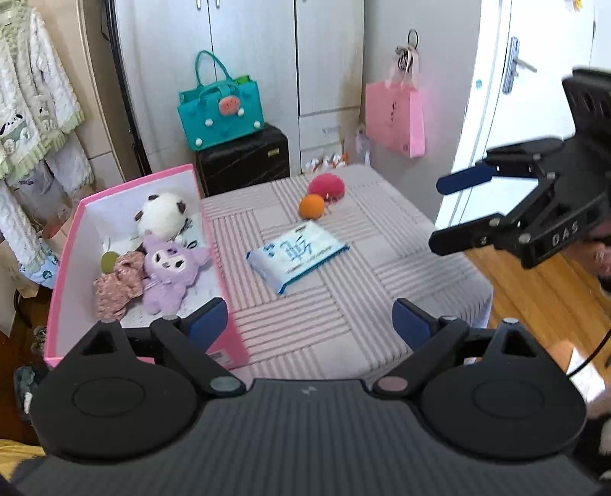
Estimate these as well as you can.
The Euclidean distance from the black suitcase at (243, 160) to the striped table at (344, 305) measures 81 centimeters.
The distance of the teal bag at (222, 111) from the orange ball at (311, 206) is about 65 centimeters.
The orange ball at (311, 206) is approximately 4 centimeters in width.
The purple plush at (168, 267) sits 34 centimeters from the camera.
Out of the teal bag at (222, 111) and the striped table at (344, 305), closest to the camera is the striped table.
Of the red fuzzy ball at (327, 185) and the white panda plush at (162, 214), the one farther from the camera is the red fuzzy ball.
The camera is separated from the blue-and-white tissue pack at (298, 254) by 41 centimeters.
